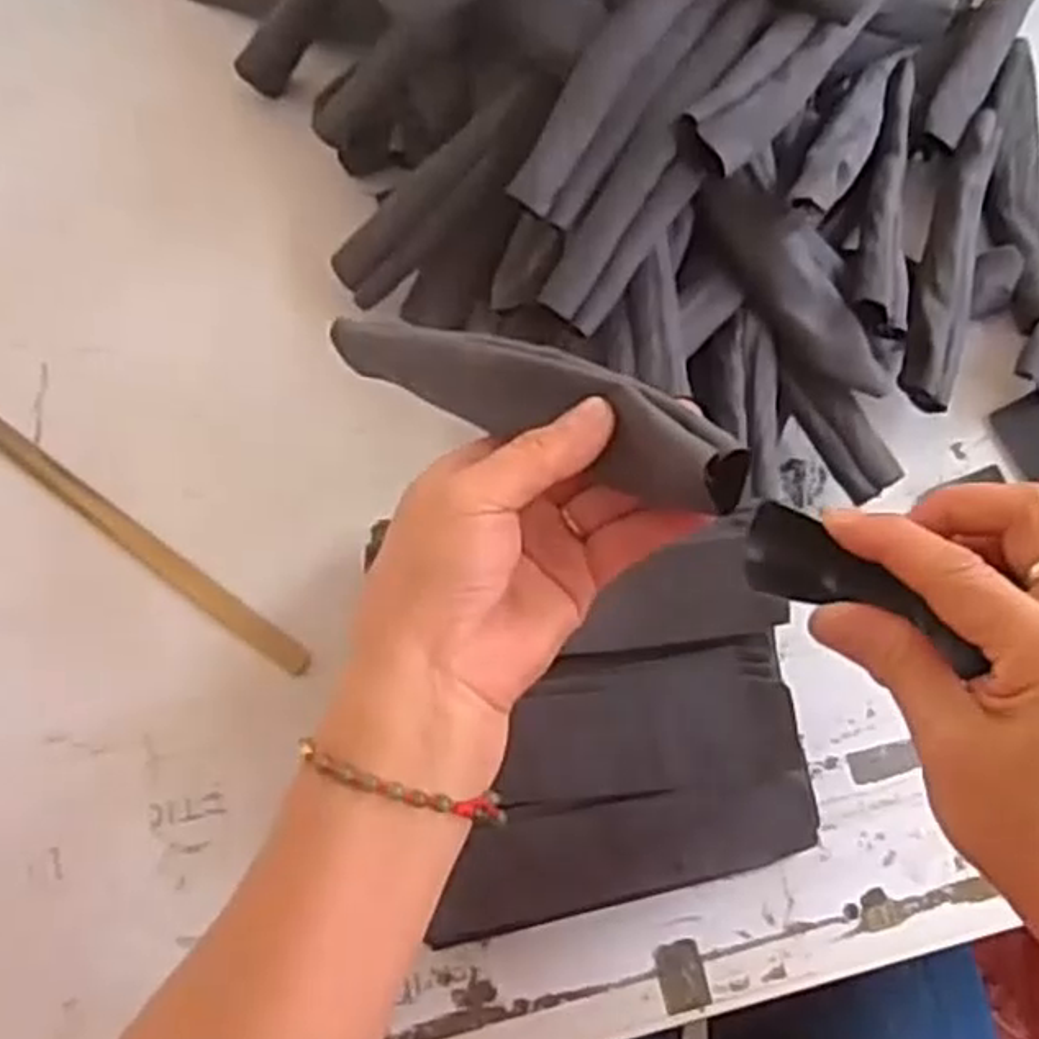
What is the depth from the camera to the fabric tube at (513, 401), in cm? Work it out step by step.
Opposite edges: (344, 315), (742, 494)
Real size across the line of sight ≈ 16.1 cm
Size in pixels = √((742 - 344)² + (494 - 315)²) = 436 px
Focal length ≈ 1100 px
Distance = focal length × real size / size in pixels = 1100 × 16.1 / 436 = 40.6 cm
